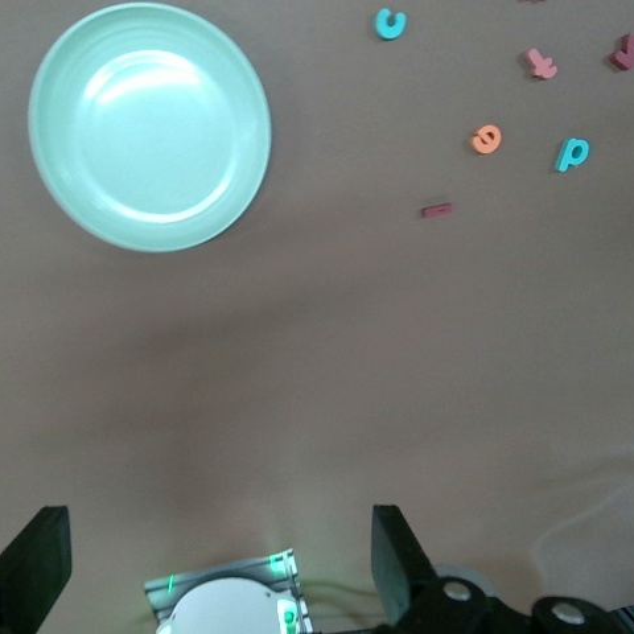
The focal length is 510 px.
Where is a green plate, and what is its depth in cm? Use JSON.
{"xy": [149, 122], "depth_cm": 44.0}
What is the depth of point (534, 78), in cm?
47.1
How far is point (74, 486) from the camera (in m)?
0.573
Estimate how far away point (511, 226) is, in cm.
52.0
